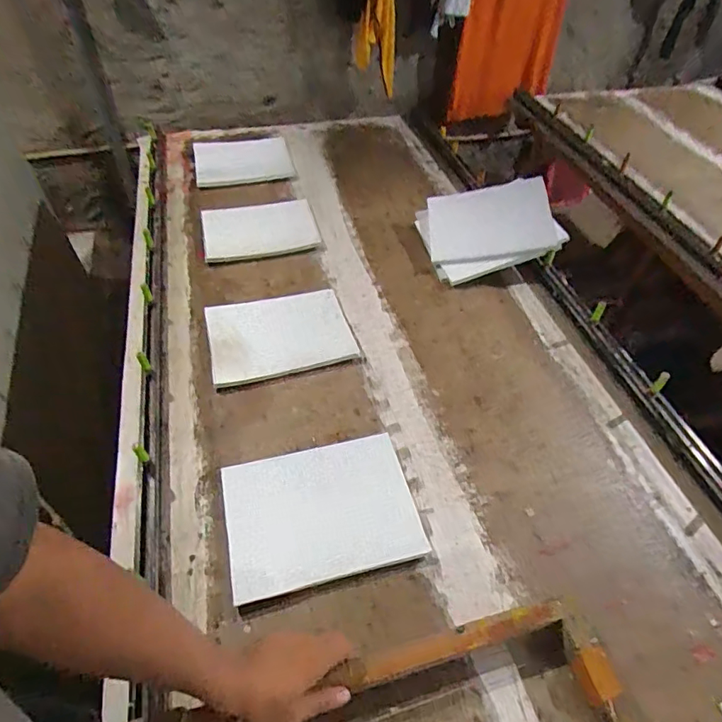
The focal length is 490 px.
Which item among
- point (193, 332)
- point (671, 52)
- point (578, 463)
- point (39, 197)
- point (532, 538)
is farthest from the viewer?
point (671, 52)

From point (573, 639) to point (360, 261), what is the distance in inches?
30.13

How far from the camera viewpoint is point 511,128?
2206 mm

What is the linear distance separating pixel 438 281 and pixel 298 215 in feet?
1.316

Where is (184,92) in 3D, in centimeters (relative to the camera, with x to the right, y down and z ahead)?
(-61.1, -93.1, 171.2)

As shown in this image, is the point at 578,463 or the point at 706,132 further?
the point at 706,132

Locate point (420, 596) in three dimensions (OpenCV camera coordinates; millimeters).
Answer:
(79, 313, 659)

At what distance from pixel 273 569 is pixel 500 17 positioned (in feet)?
6.520

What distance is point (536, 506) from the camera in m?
0.748

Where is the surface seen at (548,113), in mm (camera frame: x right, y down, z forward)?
(584, -768, 1533)

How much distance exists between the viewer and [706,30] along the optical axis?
2064 mm

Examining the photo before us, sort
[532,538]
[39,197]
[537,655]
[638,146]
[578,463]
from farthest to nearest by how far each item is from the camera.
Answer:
1. [39,197]
2. [638,146]
3. [578,463]
4. [532,538]
5. [537,655]

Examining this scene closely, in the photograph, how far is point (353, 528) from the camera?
2.332 ft

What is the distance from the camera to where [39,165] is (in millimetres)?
1732

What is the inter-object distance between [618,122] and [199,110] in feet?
4.759

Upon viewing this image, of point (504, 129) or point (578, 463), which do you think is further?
point (504, 129)

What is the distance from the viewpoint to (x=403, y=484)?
2.473ft

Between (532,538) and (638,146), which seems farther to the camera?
(638,146)

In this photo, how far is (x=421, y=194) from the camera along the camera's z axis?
1370 mm

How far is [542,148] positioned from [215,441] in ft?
4.581

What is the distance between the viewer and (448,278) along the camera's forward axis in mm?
1057

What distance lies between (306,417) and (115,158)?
1535mm

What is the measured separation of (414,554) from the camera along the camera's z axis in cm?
68.2
